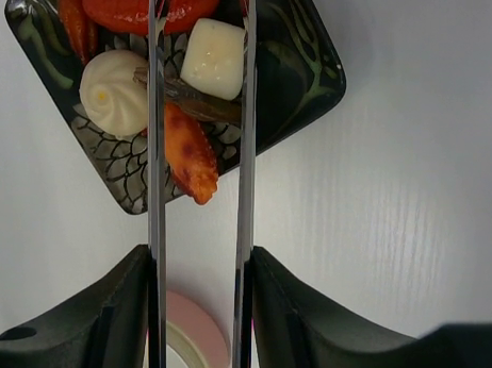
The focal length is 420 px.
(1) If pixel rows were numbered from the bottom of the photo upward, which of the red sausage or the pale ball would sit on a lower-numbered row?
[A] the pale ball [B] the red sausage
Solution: [A]
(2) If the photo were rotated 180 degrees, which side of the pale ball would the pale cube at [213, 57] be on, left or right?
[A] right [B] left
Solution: [B]
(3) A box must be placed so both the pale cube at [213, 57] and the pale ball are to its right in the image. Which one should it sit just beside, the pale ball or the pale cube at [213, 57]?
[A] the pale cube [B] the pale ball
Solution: [B]
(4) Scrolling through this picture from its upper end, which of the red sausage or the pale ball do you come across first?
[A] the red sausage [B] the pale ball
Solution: [A]
